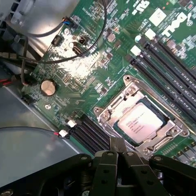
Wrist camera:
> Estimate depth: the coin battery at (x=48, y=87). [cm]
21 centimetres
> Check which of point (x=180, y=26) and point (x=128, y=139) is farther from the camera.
point (x=128, y=139)
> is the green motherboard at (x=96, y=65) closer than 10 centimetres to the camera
no
